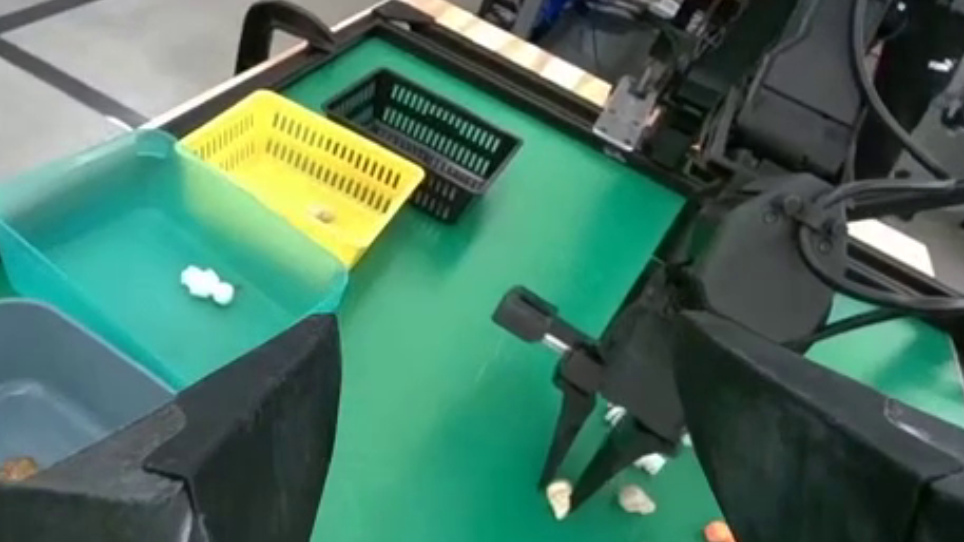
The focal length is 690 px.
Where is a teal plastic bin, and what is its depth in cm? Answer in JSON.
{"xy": [127, 214], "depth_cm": 48.8}
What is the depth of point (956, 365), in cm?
71.4
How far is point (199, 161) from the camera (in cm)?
47.3
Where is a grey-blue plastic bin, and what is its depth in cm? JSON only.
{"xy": [9, 386], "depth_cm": 36.4}
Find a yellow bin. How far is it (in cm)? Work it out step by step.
Position in the image: (319, 171)
Opposite edges: (234, 108), (389, 220)
Size in pixels = sqrt((389 - 234)^2 + (220 - 108)^2) = 191 px
True size: about 15.4 cm
Distance = focal length * true size / size in pixels = 690 * 15.4 / 191 = 55.6 cm
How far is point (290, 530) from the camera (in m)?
0.08
